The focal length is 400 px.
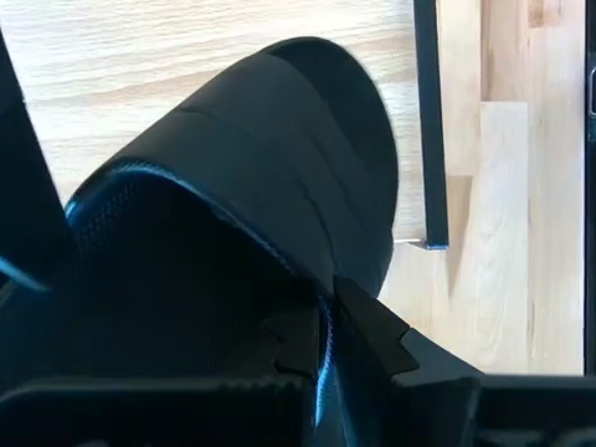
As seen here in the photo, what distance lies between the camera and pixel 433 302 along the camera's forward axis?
402 millimetres

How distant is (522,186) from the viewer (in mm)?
403

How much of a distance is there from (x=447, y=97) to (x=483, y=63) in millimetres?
50

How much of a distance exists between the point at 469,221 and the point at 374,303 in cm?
35.4

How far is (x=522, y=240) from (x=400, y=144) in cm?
21.5

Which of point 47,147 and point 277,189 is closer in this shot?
point 277,189

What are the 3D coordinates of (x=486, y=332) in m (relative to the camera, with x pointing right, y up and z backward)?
(0.187, -0.108, -0.399)

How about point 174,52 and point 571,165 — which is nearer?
point 174,52

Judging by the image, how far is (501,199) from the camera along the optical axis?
0.403m

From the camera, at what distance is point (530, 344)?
39.6 cm

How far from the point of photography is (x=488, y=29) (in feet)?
1.351

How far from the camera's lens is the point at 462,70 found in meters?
0.411

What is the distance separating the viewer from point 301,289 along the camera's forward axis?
93 millimetres

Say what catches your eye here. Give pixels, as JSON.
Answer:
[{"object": "strap", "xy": [266, 162]}]

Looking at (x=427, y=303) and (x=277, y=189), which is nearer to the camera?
(x=277, y=189)

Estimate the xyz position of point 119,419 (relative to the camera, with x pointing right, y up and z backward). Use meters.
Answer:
(-0.016, -0.017, -0.035)

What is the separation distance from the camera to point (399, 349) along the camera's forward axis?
6.6 centimetres

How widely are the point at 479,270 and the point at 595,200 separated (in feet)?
0.438
